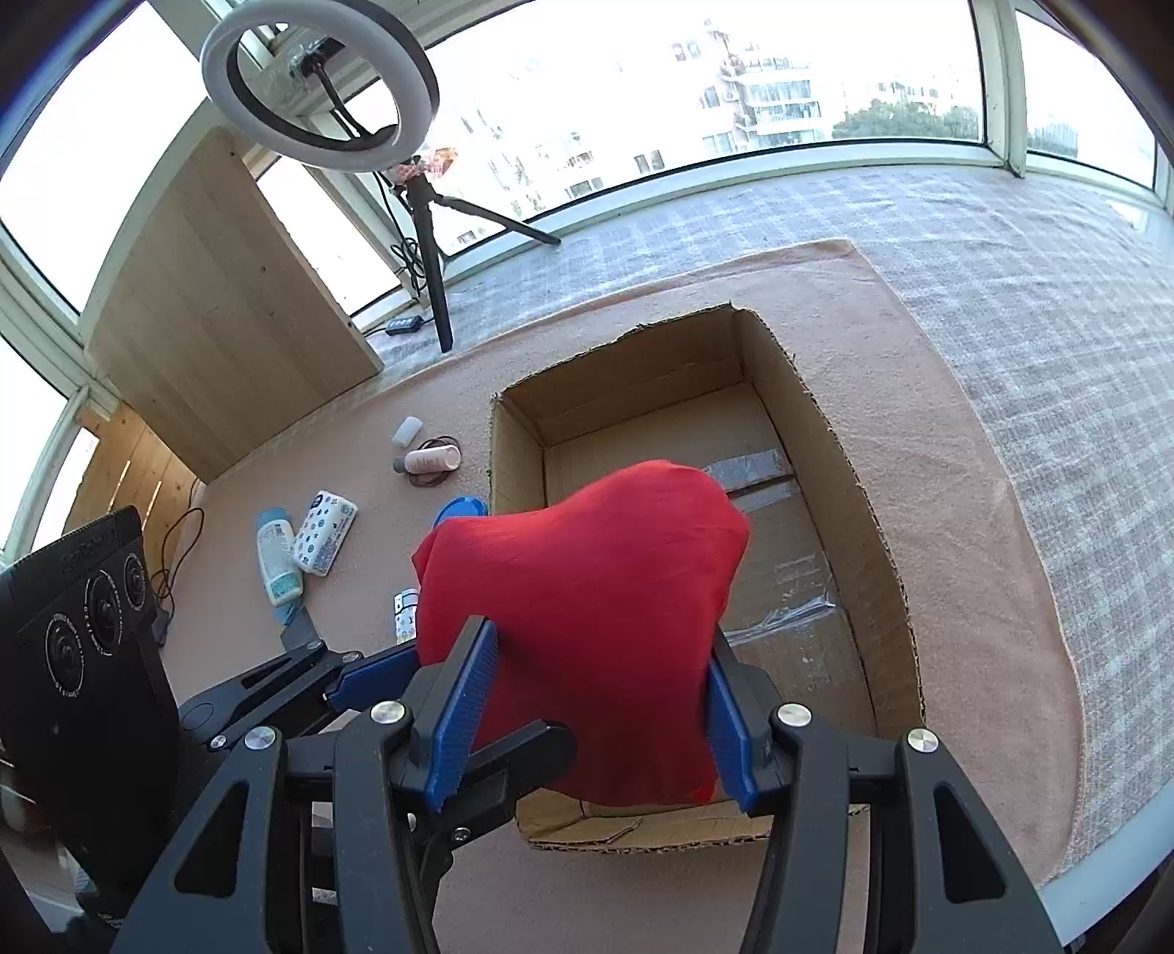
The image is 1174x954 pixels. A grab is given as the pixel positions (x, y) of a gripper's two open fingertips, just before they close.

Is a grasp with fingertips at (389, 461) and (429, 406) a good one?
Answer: Yes

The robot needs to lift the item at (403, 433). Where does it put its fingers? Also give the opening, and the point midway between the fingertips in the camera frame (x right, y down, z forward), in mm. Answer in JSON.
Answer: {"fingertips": [[394, 455], [426, 412]], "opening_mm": 51, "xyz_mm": [-172, -73, 408]}

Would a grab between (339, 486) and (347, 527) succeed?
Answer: No

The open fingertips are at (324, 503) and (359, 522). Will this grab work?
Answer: Yes

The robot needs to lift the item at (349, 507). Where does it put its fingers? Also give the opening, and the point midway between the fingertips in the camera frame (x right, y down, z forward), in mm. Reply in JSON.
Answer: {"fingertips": [[314, 582], [356, 500]], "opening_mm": 89, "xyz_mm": [-240, 30, 378]}

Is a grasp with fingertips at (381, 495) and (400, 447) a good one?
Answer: No

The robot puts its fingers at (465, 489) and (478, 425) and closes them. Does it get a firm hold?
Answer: No

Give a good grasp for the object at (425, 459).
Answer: [[392, 478], [468, 454]]

